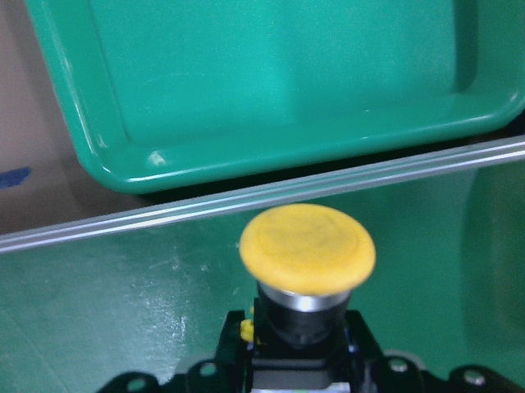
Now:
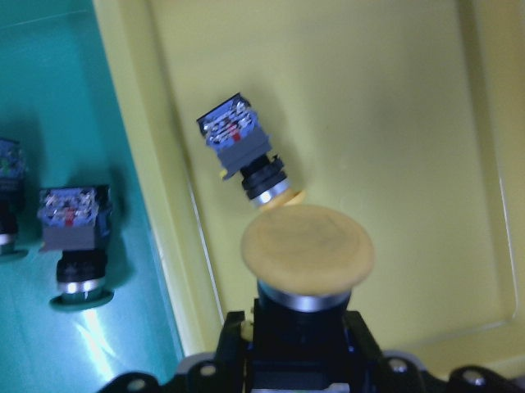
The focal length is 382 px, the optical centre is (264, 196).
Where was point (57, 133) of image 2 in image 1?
out of view
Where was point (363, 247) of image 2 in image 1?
moved
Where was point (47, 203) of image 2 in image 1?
out of view
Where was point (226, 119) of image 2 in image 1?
out of view
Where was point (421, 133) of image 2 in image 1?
out of view
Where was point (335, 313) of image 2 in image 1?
on the gripper
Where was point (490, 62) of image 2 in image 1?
out of view
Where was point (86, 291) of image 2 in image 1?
out of view
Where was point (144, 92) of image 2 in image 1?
out of view
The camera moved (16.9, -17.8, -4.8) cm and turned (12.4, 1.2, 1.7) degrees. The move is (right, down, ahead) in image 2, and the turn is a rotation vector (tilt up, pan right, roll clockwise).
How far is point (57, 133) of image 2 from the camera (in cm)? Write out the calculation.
In image 1: out of view, so can't triangulate
Estimated depth: about 25.5 cm
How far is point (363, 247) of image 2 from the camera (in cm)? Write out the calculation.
In image 1: it moved, so can't triangulate
Estimated depth: about 12.2 cm
